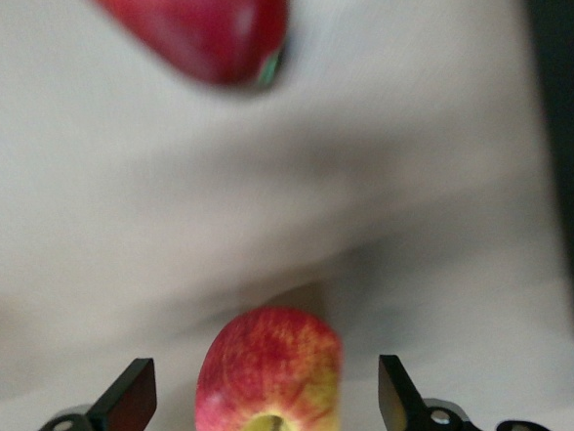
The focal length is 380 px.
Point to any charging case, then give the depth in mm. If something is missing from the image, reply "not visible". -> not visible
Find a dark red fruit and give the pixel. If something is missing from the image, reply "not visible". -> [193, 27]
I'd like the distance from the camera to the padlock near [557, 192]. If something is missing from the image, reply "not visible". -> not visible
